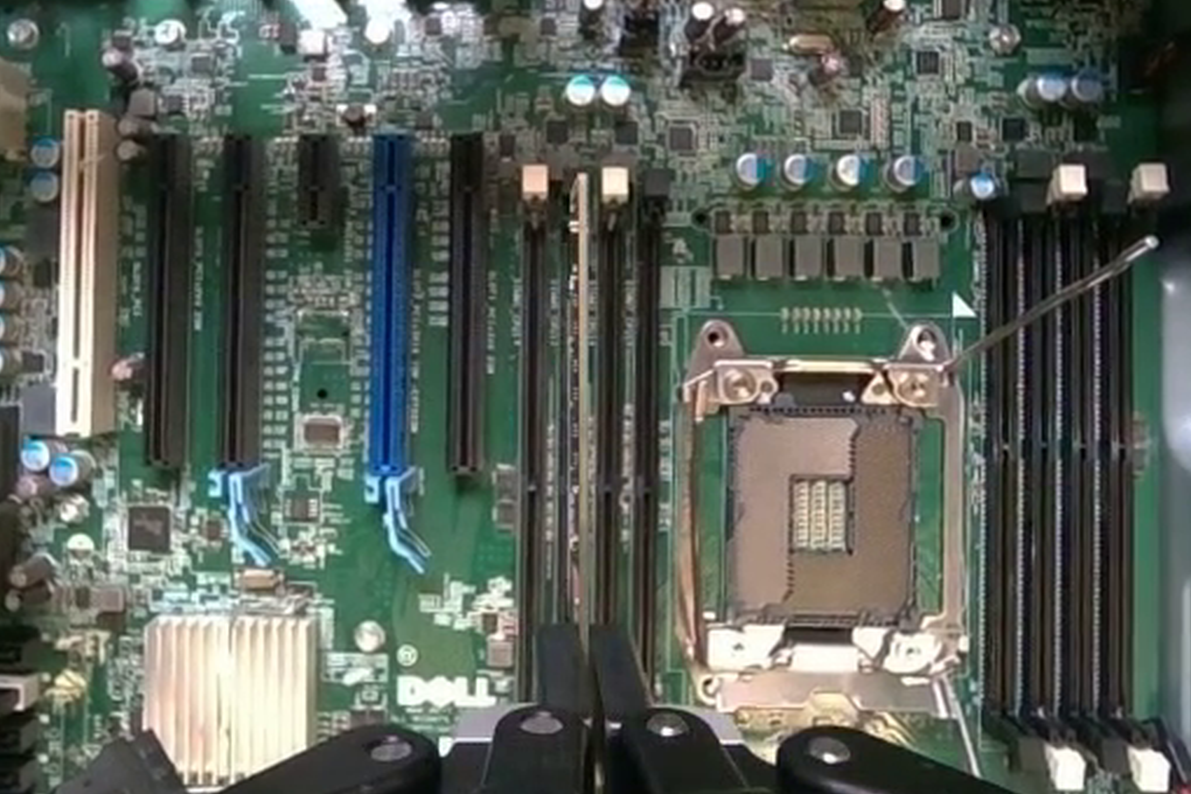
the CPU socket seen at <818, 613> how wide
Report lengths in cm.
~7.7 centimetres
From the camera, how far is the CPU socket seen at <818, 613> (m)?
~0.244 metres
